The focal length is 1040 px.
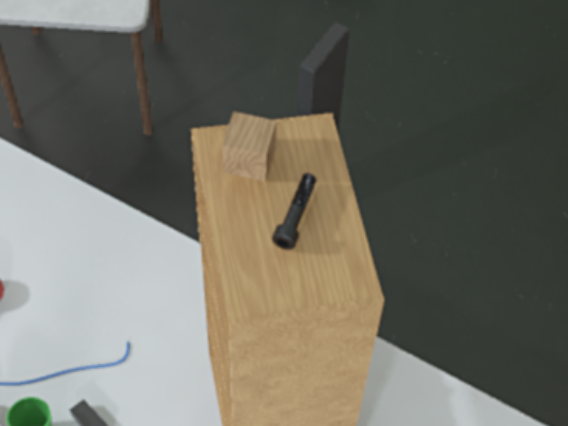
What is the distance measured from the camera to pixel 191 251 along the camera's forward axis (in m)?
2.036

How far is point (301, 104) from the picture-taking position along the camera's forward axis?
2682 mm

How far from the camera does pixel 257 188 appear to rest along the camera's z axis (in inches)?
52.69

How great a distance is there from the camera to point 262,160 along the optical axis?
1.311 metres

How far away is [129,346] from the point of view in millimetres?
1909
